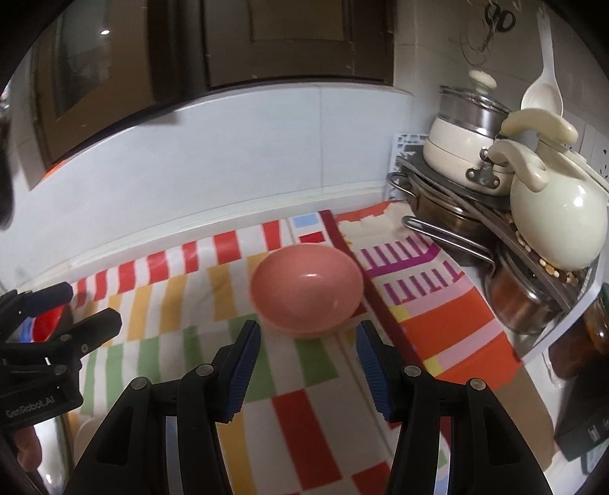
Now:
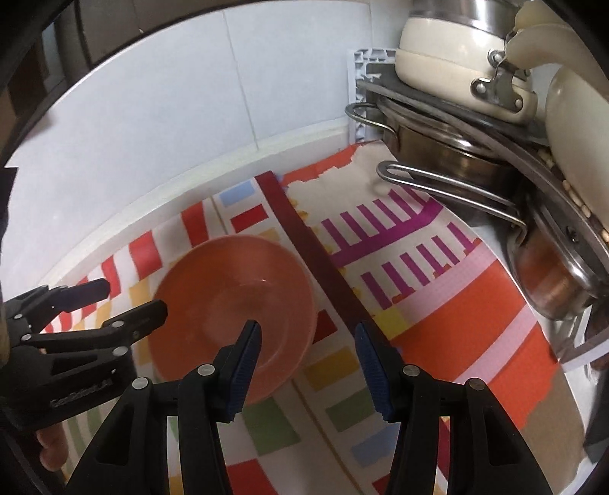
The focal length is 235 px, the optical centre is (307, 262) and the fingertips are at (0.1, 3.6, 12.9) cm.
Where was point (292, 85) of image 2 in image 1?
[354, 153]
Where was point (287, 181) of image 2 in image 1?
[339, 219]
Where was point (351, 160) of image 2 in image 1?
[383, 212]
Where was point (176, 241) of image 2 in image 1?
[255, 243]
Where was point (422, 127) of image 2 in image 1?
[432, 196]
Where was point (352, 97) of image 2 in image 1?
[392, 167]
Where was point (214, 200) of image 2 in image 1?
[288, 221]
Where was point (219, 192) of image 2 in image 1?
[291, 217]
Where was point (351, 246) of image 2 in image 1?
[378, 267]
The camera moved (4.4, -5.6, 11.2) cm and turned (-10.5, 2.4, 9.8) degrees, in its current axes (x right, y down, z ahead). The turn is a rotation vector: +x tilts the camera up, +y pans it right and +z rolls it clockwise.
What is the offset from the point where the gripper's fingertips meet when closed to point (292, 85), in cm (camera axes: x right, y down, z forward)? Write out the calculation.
Same point in image 1: (354, 153)
Lens distortion: too large to triangulate
Estimated depth ≈ 21.8 cm
Right of the camera ≈ -1.9 cm
Down from the camera ≈ -20.7 cm
From the fingertips = (right, down, depth) − fingertips = (-1.9, -20.7, 21.8) − (0.1, 3.6, 12.9) = (-2.0, -24.3, 8.9) cm
Between the fingers? no
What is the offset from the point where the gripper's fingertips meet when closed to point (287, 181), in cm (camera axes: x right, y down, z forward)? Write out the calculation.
Same point in image 1: (339, 219)
Lens distortion: small
With the camera's turn undone = (339, 219) rotated by (10.5, -2.4, -9.8) degrees = (319, 169)
Shift in x = 319 − 287 = 32 px
Pixels from centre = 319 − 307 = 12 px
Depth = (focal length × move right − pixels from centre × move ahead) ÷ shift = (235 × 4.4 − 12 × 11.2) ÷ 32 = (1034 − 134.4) ÷ 32 = 899.6 ÷ 32 = 28.1 cm
Right of the camera ≈ -2.6 cm
Down from the camera ≈ -10.0 cm
From the fingertips = (right, down, depth) − fingertips = (-2.6, -10.0, 28.1) − (0.1, 3.6, 12.9) = (-2.7, -13.6, 15.2) cm
Between the fingers? no
